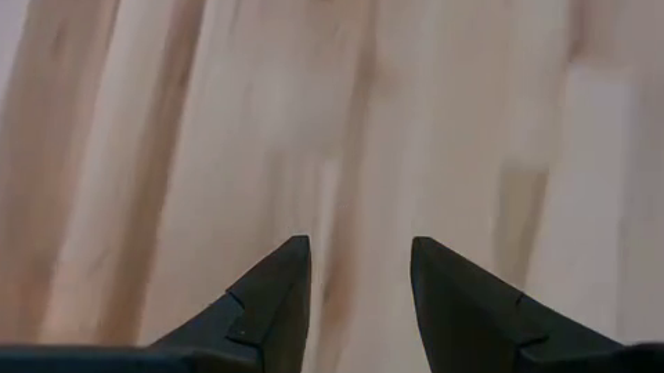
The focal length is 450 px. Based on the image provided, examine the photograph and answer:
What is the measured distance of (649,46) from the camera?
29.5 cm

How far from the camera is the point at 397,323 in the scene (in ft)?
0.799

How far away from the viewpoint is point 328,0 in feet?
0.850

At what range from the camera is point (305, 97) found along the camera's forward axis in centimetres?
25.0

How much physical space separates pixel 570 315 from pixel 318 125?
18.4cm

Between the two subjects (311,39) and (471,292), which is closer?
(471,292)

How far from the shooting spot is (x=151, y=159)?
0.231 metres

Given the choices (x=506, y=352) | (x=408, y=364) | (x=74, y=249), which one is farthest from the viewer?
(x=408, y=364)

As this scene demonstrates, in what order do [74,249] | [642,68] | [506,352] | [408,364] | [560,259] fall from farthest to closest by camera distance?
[642,68]
[560,259]
[408,364]
[74,249]
[506,352]

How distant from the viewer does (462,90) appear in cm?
26.7

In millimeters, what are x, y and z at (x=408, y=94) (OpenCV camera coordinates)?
(44, -54, 261)

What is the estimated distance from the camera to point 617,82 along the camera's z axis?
0.943 feet

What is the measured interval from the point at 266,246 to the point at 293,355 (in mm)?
158

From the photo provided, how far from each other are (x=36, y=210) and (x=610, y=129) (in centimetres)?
33.2

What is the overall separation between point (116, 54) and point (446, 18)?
0.623 feet

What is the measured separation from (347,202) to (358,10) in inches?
4.47

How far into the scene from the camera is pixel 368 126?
0.254 m

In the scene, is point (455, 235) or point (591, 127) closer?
point (455, 235)

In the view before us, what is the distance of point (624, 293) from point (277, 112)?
0.763 feet

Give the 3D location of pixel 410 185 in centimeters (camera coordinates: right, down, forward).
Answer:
(4.4, 0.0, 25.4)

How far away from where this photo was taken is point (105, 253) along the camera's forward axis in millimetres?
222

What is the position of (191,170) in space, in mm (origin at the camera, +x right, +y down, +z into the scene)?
(-74, -8, 234)

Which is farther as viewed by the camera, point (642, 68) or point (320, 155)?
point (642, 68)
